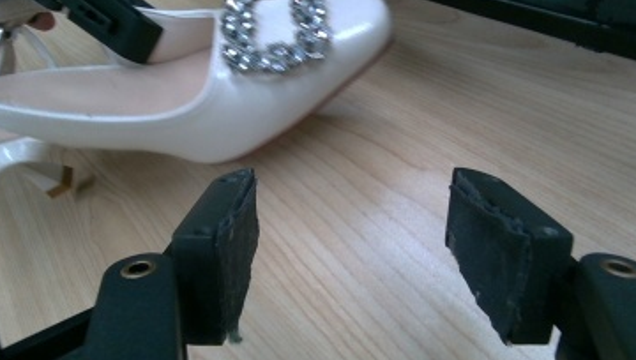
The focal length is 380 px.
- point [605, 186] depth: 14.8 centimetres.
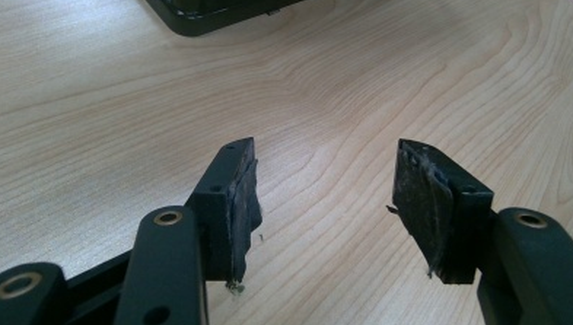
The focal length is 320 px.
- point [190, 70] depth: 17.1 centimetres.
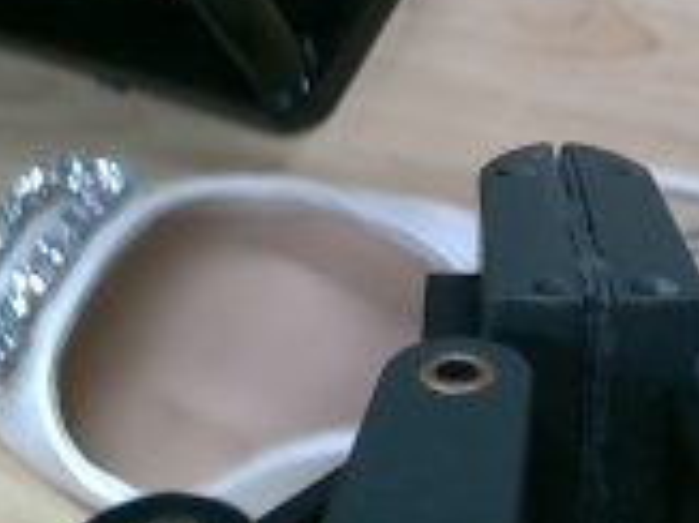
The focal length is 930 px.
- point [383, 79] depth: 24.2 centimetres.
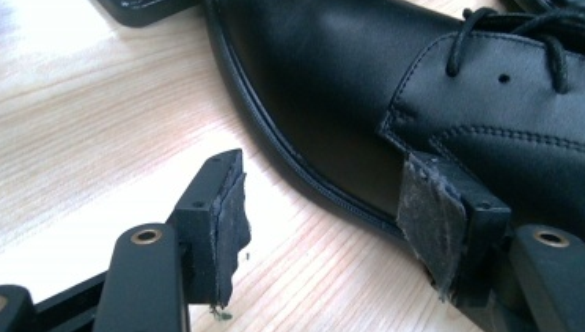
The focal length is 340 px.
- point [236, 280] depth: 14.8 centimetres.
